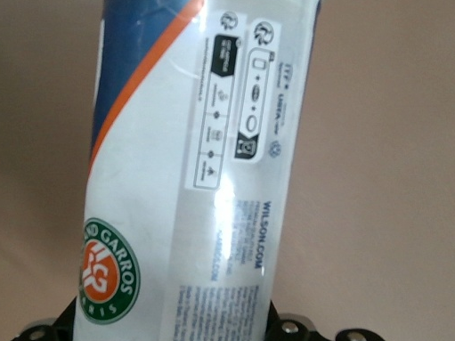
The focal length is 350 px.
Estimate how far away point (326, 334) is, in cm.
34.2
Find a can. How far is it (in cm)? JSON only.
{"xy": [207, 31], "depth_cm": 8.8}
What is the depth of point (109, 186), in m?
0.097
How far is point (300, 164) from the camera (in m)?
0.301
